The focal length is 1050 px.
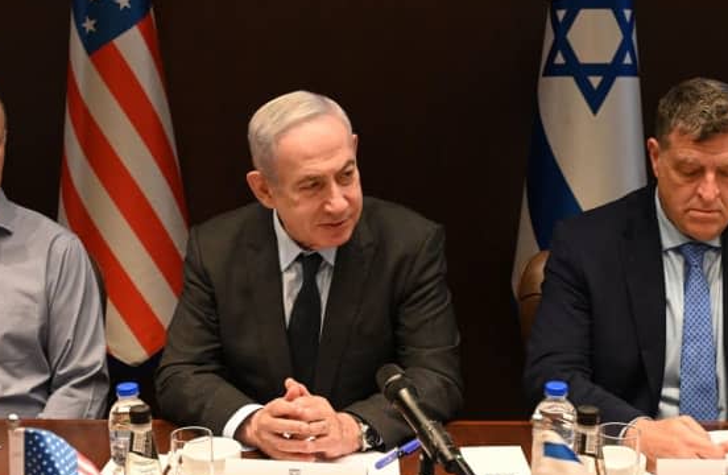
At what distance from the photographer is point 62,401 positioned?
2.77 m

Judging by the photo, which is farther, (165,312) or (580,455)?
(165,312)

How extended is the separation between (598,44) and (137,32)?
1587 mm

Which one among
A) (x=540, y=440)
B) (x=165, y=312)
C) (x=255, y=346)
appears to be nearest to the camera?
(x=540, y=440)

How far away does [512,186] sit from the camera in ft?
13.2

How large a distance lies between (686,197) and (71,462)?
1.57m

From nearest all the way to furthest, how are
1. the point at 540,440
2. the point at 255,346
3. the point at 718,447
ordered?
the point at 540,440, the point at 718,447, the point at 255,346

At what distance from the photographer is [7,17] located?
394cm

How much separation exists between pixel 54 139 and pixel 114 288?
728 mm

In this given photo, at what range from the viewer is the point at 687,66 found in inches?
155

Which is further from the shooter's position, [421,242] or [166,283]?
[166,283]

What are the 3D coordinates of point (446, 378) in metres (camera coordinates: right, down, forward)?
(0.19, 0.33, 2.48)

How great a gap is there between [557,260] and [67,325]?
4.37 feet

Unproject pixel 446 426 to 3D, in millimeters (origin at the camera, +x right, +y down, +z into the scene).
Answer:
(184, 424, 2360)

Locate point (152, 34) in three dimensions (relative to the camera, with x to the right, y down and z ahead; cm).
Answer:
(-75, -72, 368)

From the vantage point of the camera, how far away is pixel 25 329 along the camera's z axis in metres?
2.84

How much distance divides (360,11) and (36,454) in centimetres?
259

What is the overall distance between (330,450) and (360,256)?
61 centimetres

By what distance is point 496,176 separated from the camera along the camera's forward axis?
4030 millimetres

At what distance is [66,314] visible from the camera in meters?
2.87

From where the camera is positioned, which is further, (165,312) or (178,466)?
(165,312)

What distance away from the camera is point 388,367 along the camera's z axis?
2.11m

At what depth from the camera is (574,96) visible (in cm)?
360
